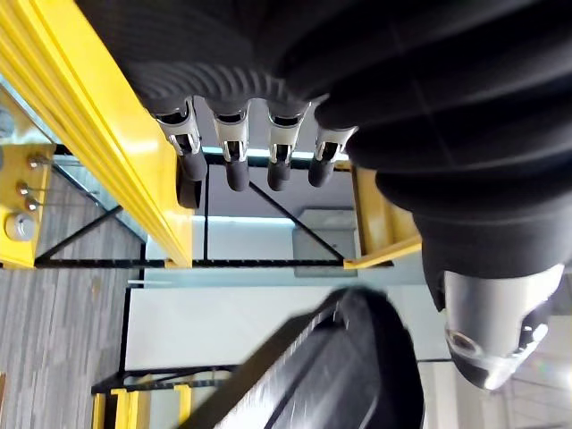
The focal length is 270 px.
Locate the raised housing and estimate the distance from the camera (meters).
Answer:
(345, 376), 0.227 meters

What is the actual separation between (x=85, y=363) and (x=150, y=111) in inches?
76.65

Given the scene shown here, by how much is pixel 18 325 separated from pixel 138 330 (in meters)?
1.12

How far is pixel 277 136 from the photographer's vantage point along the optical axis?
16.9cm

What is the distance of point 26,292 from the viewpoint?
1069 millimetres

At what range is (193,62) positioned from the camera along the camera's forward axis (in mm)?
70

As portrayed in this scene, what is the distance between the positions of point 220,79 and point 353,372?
243mm

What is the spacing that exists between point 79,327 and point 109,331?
380 millimetres

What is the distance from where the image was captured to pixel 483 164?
0.07 meters

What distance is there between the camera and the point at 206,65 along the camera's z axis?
0.07 m

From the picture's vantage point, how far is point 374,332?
26.5cm

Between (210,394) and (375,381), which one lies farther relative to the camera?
(375,381)

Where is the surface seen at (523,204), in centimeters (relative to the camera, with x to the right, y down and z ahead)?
(5.9, -0.5, 6.9)

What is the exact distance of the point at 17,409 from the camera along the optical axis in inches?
39.53

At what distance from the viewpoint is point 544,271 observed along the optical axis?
9.5cm

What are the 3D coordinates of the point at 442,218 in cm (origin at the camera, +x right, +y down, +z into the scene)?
(4.7, -0.2, 8.5)

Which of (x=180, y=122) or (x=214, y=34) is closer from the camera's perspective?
(x=214, y=34)

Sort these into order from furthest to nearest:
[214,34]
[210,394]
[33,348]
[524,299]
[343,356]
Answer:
[33,348]
[343,356]
[210,394]
[524,299]
[214,34]
